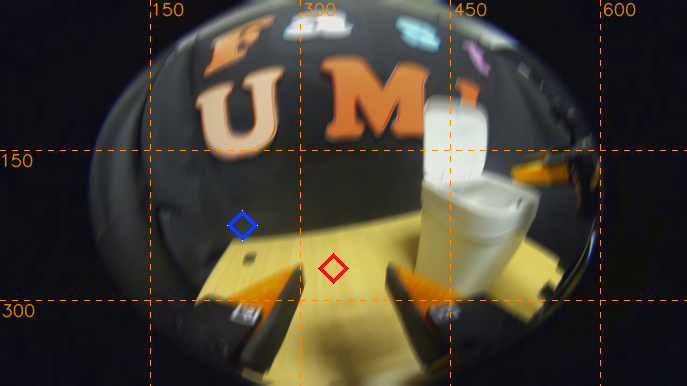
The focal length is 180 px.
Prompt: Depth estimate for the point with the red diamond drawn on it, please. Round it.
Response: 18 inches

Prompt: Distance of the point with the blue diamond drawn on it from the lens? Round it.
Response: 20 inches

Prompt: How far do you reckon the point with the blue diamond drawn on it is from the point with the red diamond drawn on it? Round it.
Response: 14 inches

